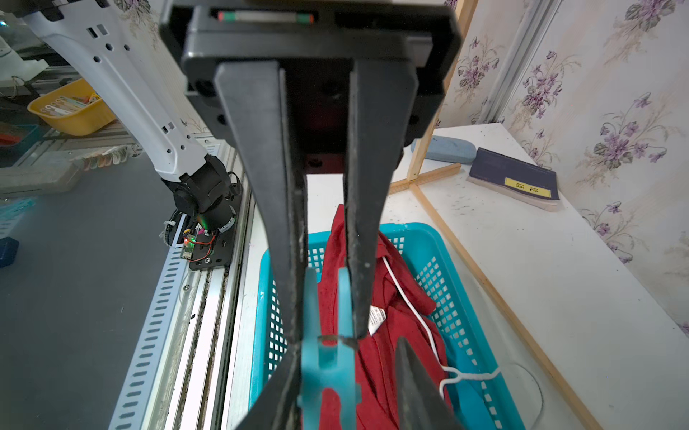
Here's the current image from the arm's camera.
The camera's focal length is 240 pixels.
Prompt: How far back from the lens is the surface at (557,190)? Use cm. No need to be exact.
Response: about 57 cm

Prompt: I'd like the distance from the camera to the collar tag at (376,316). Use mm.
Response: about 245 mm

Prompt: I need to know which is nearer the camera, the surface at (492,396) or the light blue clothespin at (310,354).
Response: the light blue clothespin at (310,354)

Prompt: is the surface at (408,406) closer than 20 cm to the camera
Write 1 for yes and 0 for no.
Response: 1

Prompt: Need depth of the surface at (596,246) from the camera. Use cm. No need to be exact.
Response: about 47 cm

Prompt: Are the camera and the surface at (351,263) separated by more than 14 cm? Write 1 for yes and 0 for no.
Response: 0

